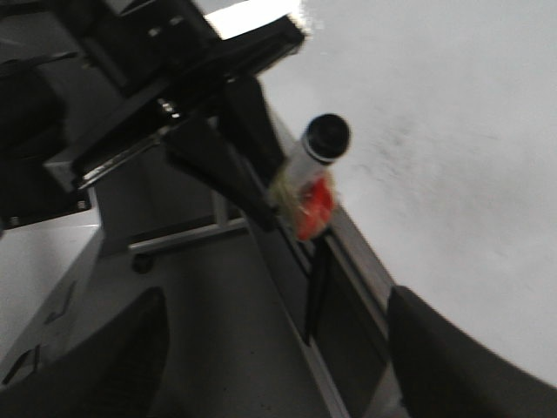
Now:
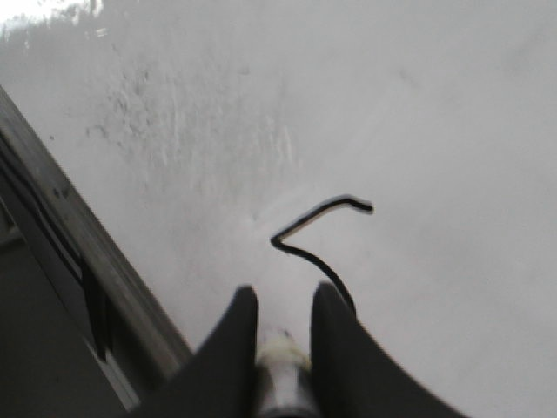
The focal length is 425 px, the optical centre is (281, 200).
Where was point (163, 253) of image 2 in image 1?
[413, 267]
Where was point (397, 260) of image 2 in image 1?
out of view
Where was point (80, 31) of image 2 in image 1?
[352, 95]
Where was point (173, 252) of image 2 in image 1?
[422, 267]
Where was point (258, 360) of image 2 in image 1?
on the gripper
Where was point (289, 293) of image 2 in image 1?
[524, 314]
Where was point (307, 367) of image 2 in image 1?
on the gripper
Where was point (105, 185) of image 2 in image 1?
[367, 210]
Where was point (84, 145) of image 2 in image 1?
[352, 179]
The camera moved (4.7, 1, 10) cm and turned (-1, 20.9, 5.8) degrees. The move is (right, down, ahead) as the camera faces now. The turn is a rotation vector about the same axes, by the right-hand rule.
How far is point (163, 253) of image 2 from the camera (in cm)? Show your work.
Same point in image 1: (413, 267)
Lens distortion: small
Without the rotation = (413, 267) rotated by (1, -20.9, -5.8) degrees = (259, 251)
Shift in x = 259 − 163 = 96 px
Pixels from centre = 259 − 281 = -22 px
Depth = (focal length × move right − pixels from centre × move ahead) ÷ shift = (425 × 4.7 − (-22) × 10) ÷ 96 = (1997.5 − (-220)) ÷ 96 = 2217.5 ÷ 96 = 23.1 cm
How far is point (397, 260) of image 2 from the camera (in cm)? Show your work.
Same point in image 1: out of view, so can't triangulate
Estimated depth ≈ 18.0 cm
